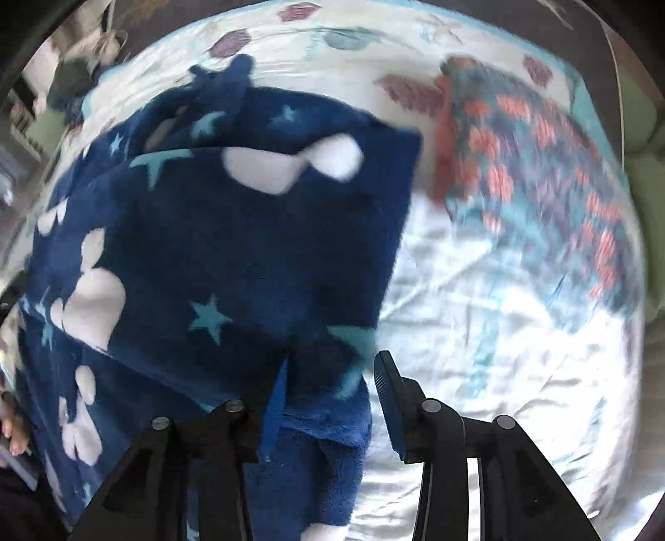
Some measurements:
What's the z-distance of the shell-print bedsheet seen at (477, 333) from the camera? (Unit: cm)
Approximately 14.4 centimetres
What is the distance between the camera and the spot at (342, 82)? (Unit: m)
Approximately 0.204 metres
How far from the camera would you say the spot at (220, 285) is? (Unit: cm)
Approximately 11.6 centimetres
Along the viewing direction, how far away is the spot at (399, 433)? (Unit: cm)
Approximately 7.0 centimetres
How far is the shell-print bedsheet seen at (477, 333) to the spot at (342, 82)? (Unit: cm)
Approximately 26.5 centimetres
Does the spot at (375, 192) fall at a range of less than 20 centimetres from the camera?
Yes
